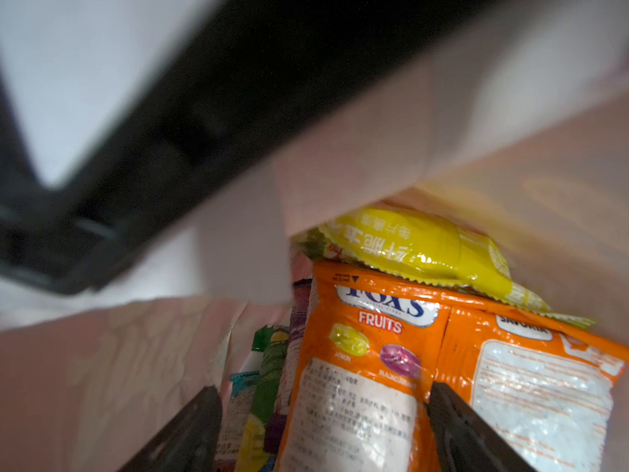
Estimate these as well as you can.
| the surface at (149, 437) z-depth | 24 centimetres |
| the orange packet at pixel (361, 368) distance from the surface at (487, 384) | 5 centimetres |
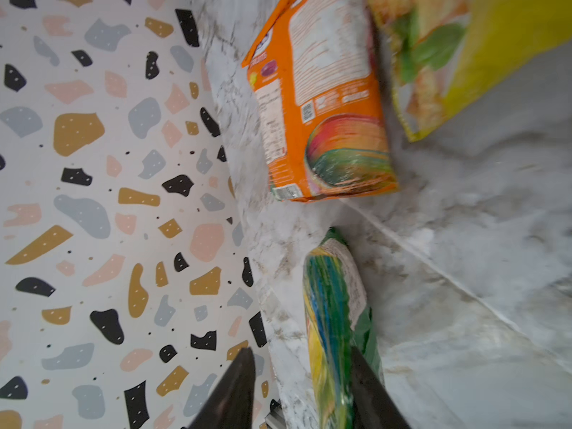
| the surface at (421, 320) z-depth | 17 centimetres |
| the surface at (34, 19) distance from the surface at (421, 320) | 51 centimetres |
